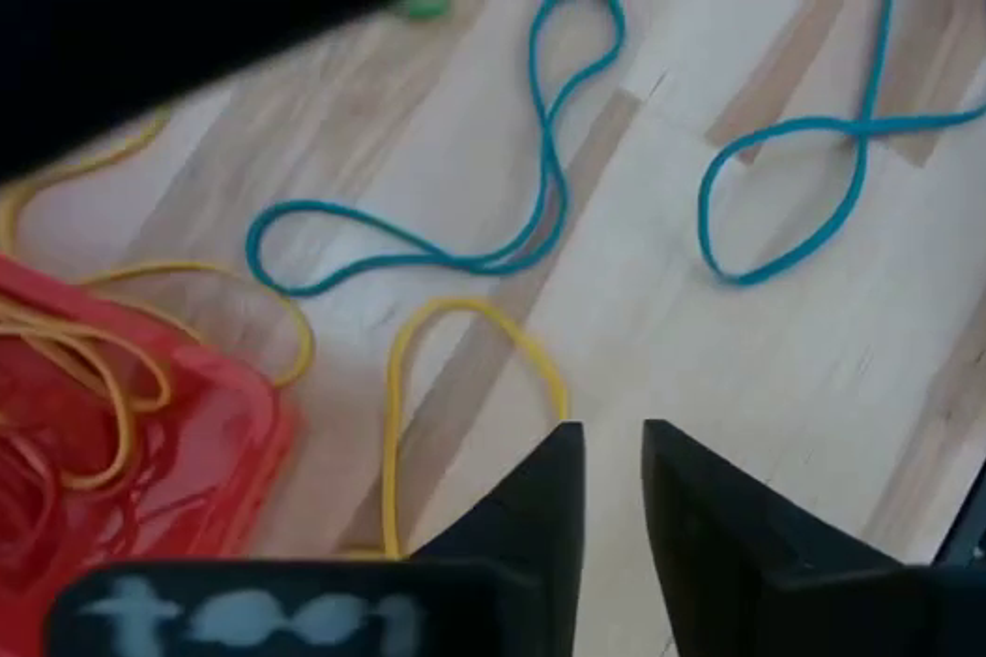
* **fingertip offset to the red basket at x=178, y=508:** 4.3 inches to the left, 1.5 inches down, 1.4 inches forward
